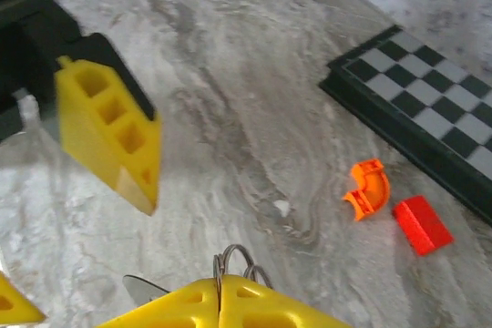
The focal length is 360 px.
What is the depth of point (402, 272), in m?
0.389
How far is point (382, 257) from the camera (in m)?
0.397
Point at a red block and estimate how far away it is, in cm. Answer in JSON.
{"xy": [425, 229], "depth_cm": 38.9}
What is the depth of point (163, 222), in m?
0.396
